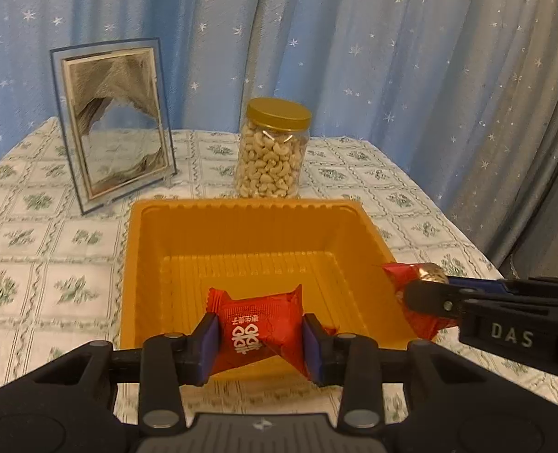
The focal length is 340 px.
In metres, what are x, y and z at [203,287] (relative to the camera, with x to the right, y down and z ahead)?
(-0.081, 0.065, 0.357)

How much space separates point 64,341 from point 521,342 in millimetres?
343

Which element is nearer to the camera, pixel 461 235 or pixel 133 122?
pixel 133 122

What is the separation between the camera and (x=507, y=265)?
4.065ft

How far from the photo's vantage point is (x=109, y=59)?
0.37 meters

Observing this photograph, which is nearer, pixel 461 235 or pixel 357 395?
pixel 357 395

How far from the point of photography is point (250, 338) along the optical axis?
0.14 meters

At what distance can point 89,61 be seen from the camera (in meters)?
0.34

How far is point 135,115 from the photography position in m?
0.43

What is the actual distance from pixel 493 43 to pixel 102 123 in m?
0.95

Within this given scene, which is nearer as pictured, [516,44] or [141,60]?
[141,60]

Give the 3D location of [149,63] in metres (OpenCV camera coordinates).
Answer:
(-0.180, -0.233, 0.421)

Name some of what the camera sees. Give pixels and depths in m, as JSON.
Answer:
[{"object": "orange tray", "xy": [252, 227], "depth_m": 0.392}, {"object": "red wrapped candy", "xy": [259, 326], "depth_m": 0.140}]

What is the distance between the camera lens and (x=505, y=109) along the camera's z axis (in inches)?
38.81

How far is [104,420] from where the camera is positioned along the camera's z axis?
0.173ft

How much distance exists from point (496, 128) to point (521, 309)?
122.6 centimetres

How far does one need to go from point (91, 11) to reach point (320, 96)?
0.55 m

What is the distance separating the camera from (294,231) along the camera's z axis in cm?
41.0
